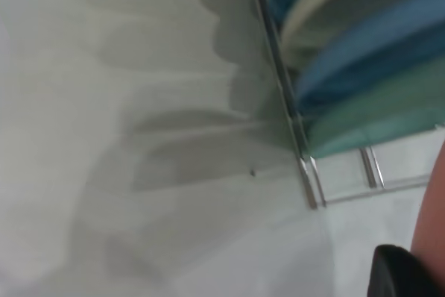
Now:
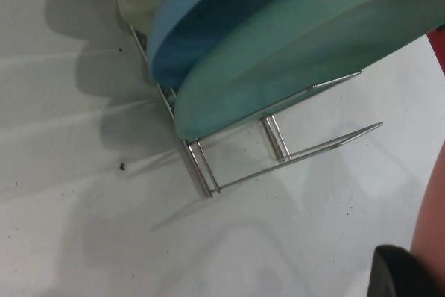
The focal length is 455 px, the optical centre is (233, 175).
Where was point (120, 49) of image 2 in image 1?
[261, 76]
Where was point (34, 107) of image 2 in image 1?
[196, 116]
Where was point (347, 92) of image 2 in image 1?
[434, 132]
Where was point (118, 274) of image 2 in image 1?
[242, 263]
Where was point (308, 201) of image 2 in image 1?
[392, 226]
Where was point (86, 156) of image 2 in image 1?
[228, 160]
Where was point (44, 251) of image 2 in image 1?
[193, 233]
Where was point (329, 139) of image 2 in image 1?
[415, 173]
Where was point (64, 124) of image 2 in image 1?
[215, 132]
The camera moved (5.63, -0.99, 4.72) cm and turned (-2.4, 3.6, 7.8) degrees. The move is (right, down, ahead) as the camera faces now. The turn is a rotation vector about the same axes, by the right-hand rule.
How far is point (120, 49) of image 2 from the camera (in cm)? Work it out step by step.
Same point in image 1: (261, 76)
Lens distortion: small
Corrected for the turn = (261, 76) rotated by (2.4, -3.6, -7.8) degrees = (217, 55)
Shift in x = 217 − 120 = 97 px
Pixels from centre = 217 − 233 = -16 px
Depth = (focal length × move right − pixels from centre × move ahead) / shift = (455 × 5.63 − (-16) × 4.72) / 97 = (2561.65 − (-75.52)) / 97 = 2637.17 / 97 = 27.2 cm
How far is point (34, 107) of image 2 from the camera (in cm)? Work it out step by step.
Same point in image 1: (196, 116)
Lens distortion: small
Corrected for the turn = (196, 116) rotated by (2.4, -3.6, -7.8) degrees = (158, 104)
Shift in x = 158 − 34 = 124 px
Pixels from centre = 158 − 233 = -75 px
Depth = (focal length × move right − pixels from centre × move ahead) / shift = (455 × 5.63 − (-75) × 4.72) / 124 = (2561.65 − (-354)) / 124 = 2915.65 / 124 = 23.5 cm
